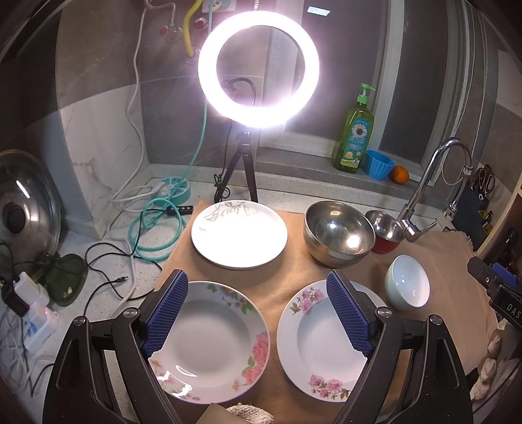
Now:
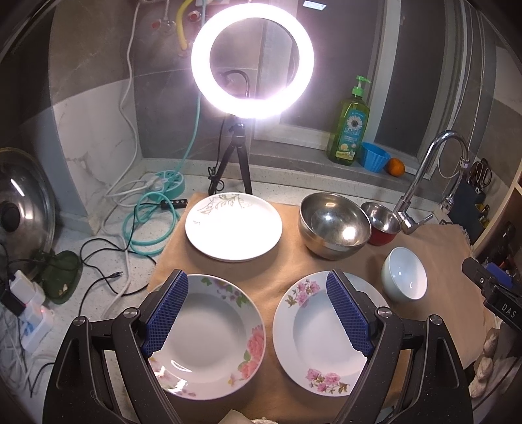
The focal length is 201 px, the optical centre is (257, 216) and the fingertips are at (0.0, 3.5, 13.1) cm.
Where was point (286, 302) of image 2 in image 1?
[290, 310]
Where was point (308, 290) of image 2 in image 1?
[312, 298]
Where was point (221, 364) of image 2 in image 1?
[225, 370]
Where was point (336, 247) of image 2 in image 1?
[340, 255]
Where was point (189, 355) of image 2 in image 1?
[194, 359]
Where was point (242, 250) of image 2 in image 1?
[247, 257]
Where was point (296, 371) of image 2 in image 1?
[299, 378]
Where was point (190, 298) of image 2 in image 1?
[194, 303]
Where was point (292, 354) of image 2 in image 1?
[295, 361]
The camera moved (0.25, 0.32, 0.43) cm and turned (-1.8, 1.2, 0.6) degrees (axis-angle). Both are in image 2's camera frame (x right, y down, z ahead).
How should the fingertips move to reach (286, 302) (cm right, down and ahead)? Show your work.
Match in image 1: (290, 310)
Lens distortion: small
With the camera's turn undone = (290, 310) rotated by (1.8, -1.2, -0.6) degrees = (286, 302)
Disparity in x = 286 - 286 = 0 px, too small to triangulate
Estimated depth ≈ 26.4 cm
Right of the camera ≈ 4.0 cm
Down from the camera ≈ 12.2 cm
From the fingertips = (right, down, depth) - fingertips = (4.0, 12.2, 26.4) - (0.0, 3.5, 13.1) = (4.0, 8.7, 13.3) cm
Between the fingers? no
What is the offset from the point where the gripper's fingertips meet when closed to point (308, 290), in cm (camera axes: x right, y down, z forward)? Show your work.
Match in image 1: (312, 298)
Lens distortion: small
With the camera's turn undone = (312, 298) rotated by (1.8, -1.2, -0.6) degrees = (308, 290)
Disparity in x = 308 - 308 = 0 px, too small to triangulate
Estimated depth ≈ 28.4 cm
Right of the camera ≈ 7.7 cm
Down from the camera ≈ 11.2 cm
From the fingertips = (right, down, depth) - fingertips = (7.7, 11.2, 28.4) - (0.0, 3.5, 13.1) = (7.7, 7.7, 15.3) cm
Between the fingers? no
